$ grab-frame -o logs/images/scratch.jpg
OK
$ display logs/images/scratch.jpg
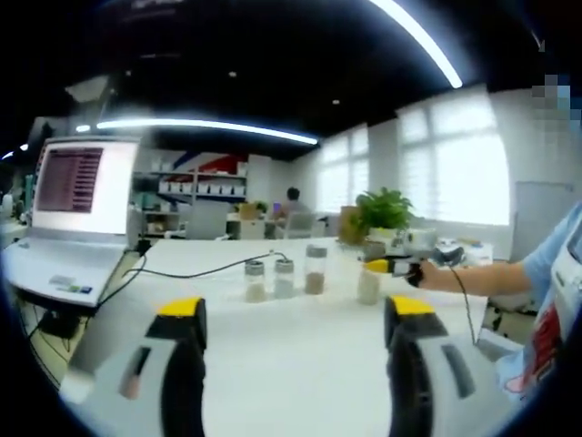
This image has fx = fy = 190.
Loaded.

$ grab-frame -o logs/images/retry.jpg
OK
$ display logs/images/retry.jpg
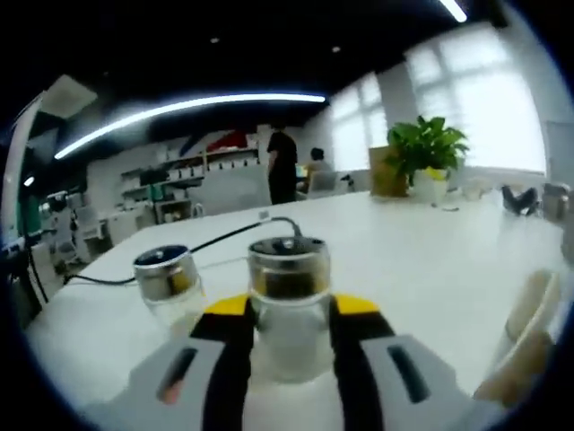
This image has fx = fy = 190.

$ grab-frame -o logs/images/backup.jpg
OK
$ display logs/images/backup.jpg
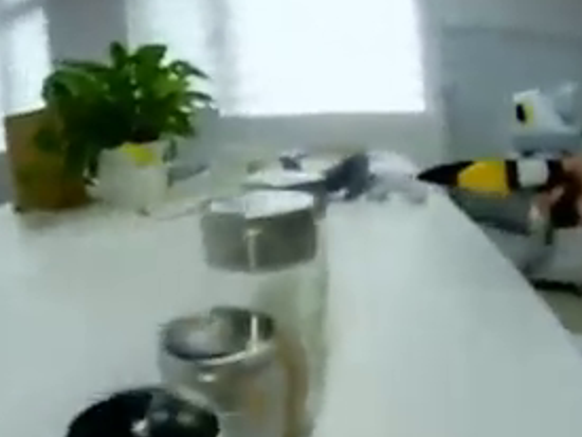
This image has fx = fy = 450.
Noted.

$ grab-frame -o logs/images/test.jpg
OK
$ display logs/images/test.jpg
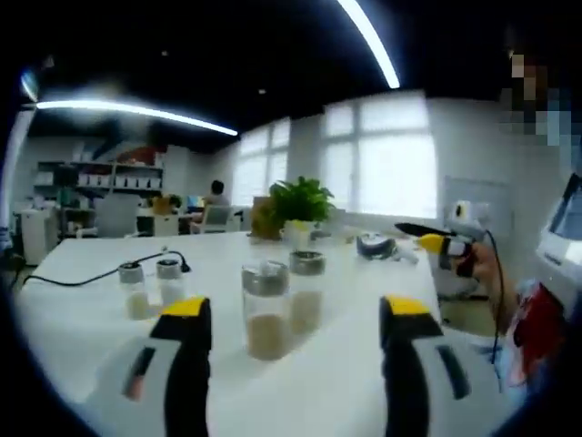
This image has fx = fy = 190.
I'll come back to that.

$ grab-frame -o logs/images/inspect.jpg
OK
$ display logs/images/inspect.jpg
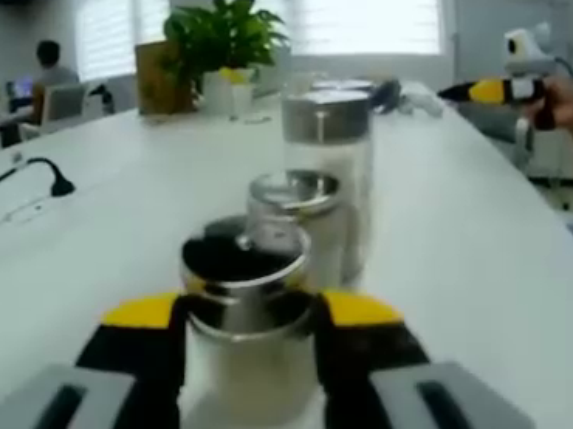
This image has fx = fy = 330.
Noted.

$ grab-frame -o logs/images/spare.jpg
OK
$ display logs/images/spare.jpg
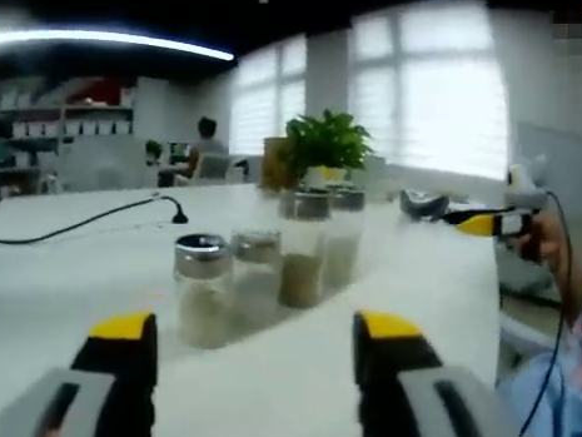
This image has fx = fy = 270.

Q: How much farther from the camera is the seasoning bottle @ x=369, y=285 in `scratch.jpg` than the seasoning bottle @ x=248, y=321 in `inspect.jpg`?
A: 0.30 m.
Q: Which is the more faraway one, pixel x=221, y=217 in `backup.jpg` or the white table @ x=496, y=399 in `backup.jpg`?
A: The white table @ x=496, y=399 in `backup.jpg`.
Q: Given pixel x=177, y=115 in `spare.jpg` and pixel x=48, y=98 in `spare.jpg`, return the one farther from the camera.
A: Pixel x=177, y=115 in `spare.jpg`.
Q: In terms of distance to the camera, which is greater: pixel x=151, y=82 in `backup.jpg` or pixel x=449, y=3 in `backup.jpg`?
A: Pixel x=449, y=3 in `backup.jpg`.
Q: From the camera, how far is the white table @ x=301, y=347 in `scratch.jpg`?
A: 0.25 m.
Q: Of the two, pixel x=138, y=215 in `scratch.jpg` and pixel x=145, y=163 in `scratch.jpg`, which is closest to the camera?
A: Pixel x=138, y=215 in `scratch.jpg`.
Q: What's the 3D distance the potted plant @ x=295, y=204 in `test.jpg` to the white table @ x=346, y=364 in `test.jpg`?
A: 0.85 m.
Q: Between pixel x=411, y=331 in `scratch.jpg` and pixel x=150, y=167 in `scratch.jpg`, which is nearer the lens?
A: Pixel x=411, y=331 in `scratch.jpg`.
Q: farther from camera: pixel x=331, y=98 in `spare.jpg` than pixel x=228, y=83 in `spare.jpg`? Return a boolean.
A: False
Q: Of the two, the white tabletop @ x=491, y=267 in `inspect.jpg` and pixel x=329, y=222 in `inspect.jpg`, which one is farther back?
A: The white tabletop @ x=491, y=267 in `inspect.jpg`.
